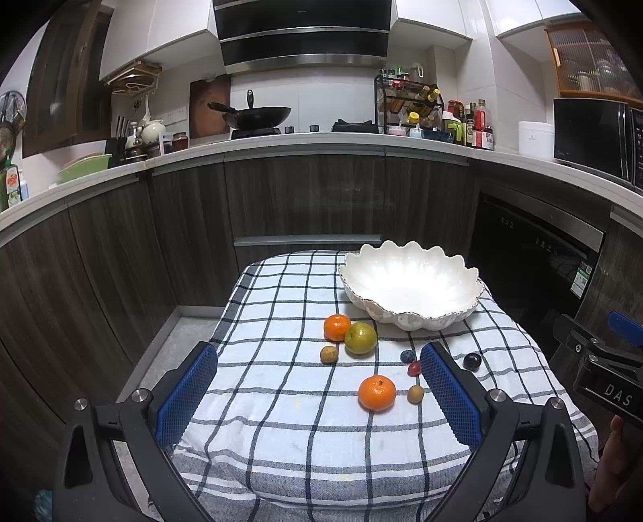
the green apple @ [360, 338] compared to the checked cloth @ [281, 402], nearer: The checked cloth.
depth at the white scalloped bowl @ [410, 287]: 51 cm.
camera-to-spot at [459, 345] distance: 35 cm.
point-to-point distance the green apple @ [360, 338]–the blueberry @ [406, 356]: 8 cm.
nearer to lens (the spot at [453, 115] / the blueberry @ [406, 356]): The blueberry @ [406, 356].
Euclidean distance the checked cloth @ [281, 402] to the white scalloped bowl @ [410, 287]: 36 cm.
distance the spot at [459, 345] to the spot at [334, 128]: 95 cm.
